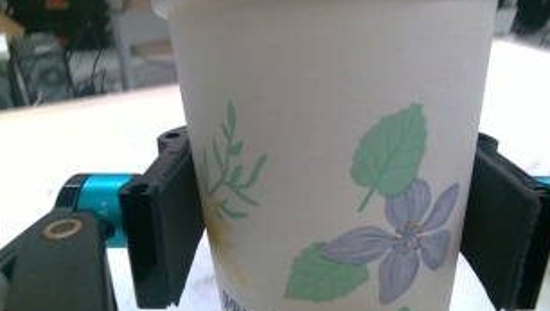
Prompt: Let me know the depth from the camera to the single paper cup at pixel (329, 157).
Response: 6.7 cm

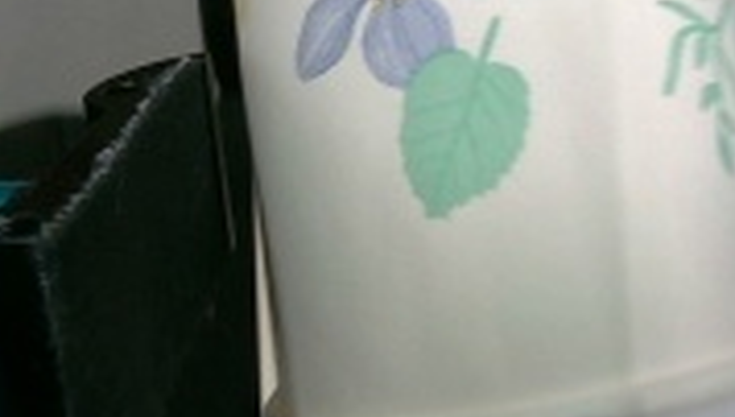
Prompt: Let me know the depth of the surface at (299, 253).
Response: 9.9 cm

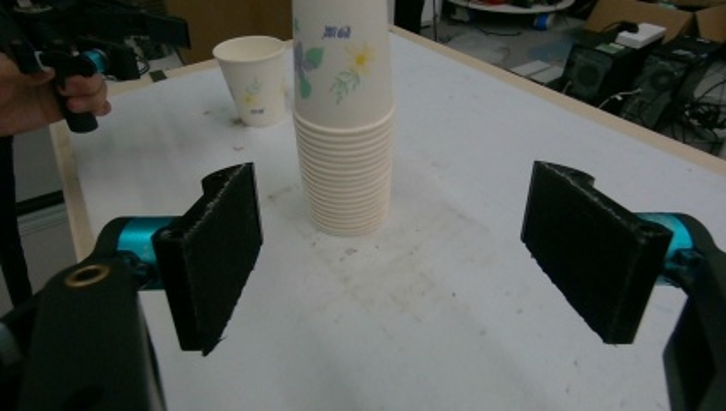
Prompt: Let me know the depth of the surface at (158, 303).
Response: 25.7 cm

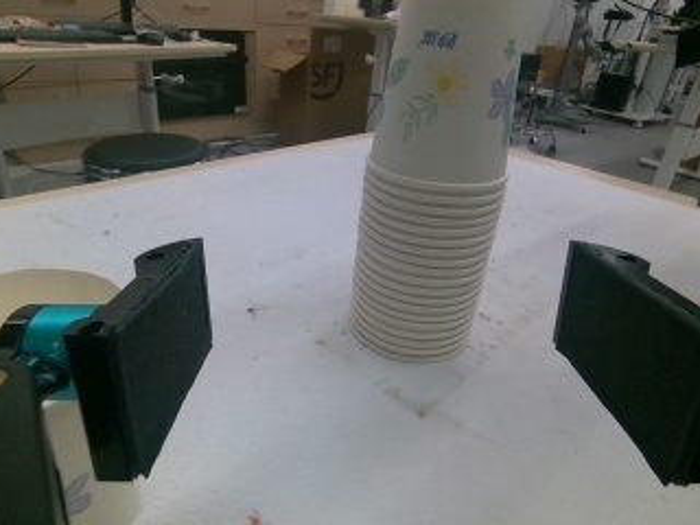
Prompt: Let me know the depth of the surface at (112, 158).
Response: 114.3 cm

